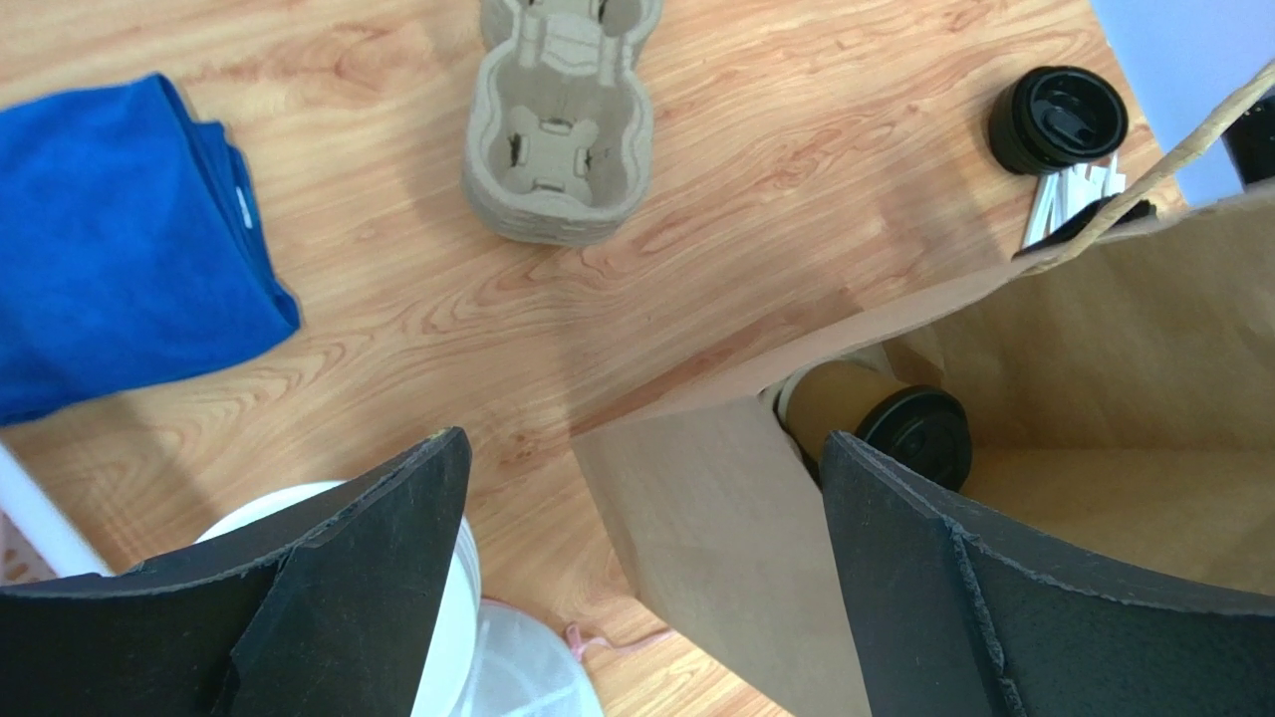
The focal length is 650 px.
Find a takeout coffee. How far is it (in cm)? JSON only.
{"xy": [876, 417], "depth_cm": 36.7}
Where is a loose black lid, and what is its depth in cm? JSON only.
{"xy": [1056, 118], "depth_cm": 54.7}
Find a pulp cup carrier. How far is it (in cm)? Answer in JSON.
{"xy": [562, 120], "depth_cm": 40.8}
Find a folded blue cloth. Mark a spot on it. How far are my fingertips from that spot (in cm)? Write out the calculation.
Where the fingertips would meet: at (643, 447), depth ≈ 14.9 cm
Folded blue cloth: at (121, 240), depth ≈ 34.8 cm
Ahead = object depth - fingertip depth = 34.8 - 14.9 = 19.9 cm
Right of the fingertips ≈ -28.5 cm
Down from the fingertips ≈ -8.7 cm
Total distance = √(ahead² + right² + down²) = √(19.9² + (-28.5)² + (-8.7)²) = 35.8 cm
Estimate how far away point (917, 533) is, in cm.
9.4
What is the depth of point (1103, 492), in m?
0.325
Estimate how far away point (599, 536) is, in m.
0.439
